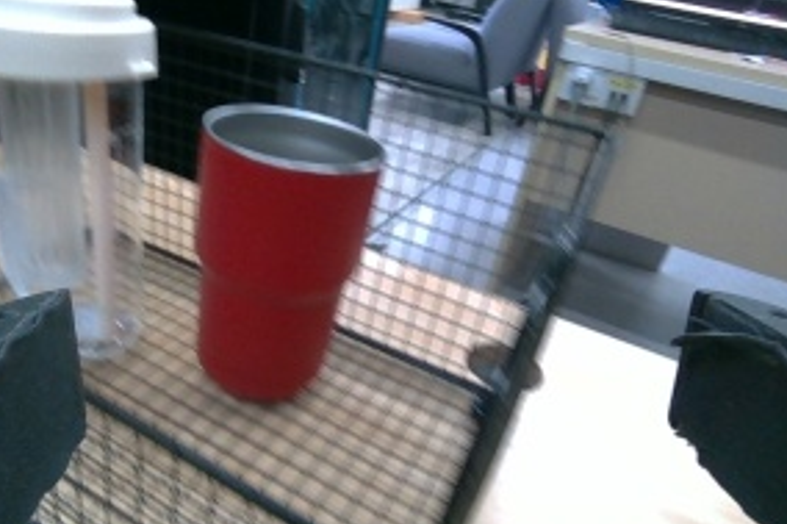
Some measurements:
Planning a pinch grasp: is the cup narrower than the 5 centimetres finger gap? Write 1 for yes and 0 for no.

0

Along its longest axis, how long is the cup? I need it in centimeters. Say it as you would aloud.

fifteen centimetres

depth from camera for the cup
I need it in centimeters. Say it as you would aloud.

twenty-six centimetres

